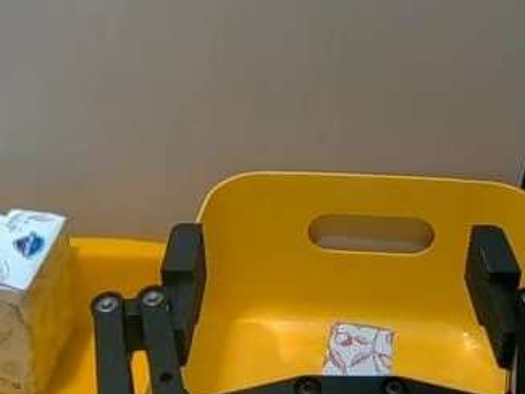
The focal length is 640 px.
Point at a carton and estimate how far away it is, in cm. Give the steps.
Pixel: (361, 344)
Opposite edges: (325, 349), (391, 349)
Size in pixels = 391 - 325 = 66 px
True size ~ 3.6 cm
Distance = focal length * true size / size in pixels = 640 * 3.6 / 66 = 34.9 cm
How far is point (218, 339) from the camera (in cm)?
41.1
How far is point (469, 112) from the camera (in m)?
0.37
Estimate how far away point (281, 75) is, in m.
0.36
